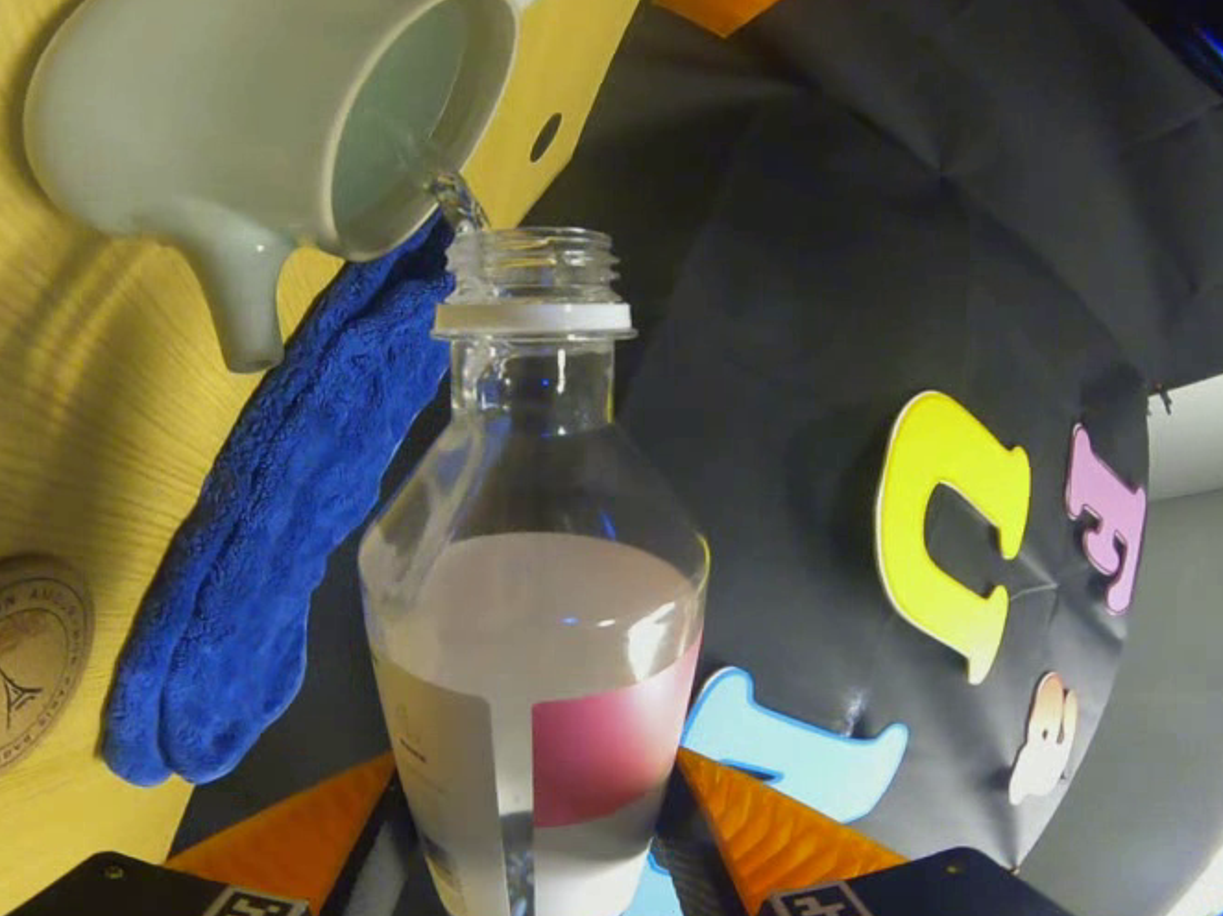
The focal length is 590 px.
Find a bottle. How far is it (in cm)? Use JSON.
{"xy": [531, 558], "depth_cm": 7.8}
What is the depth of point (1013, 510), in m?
0.507
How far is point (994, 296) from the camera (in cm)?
54.6
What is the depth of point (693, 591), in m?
0.085
